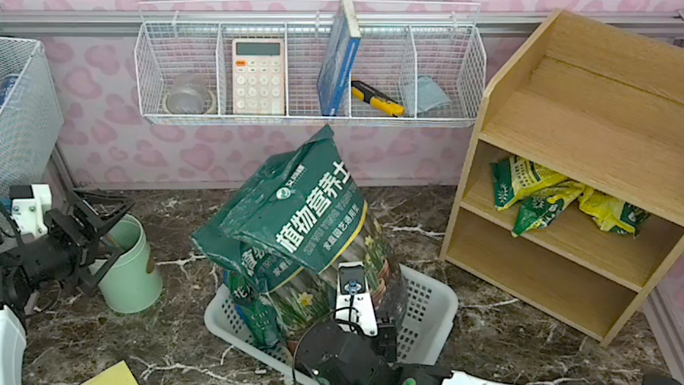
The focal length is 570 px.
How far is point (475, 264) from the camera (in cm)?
107.9
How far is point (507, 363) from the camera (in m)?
0.96
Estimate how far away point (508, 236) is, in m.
0.93
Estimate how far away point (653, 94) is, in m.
0.91
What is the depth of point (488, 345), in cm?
98.7
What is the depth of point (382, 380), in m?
0.62
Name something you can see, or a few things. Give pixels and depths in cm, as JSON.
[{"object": "clear glass bowl", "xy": [179, 101], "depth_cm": 98.4}, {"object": "yellow utility knife", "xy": [384, 101], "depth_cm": 98.4}, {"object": "pink calculator in basket", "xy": [259, 85], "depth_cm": 96.5}, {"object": "blue book", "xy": [339, 51], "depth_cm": 89.3}, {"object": "white mesh side basket", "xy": [20, 97], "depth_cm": 89.0}]
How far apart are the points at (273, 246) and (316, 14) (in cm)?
43.6
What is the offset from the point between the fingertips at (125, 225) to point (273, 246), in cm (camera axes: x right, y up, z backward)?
19.9, -2.7, 1.1
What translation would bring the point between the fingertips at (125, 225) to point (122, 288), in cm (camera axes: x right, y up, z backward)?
-8.3, -10.8, -23.6
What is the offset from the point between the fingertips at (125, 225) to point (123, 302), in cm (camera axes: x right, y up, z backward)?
-9.4, -13.8, -27.5
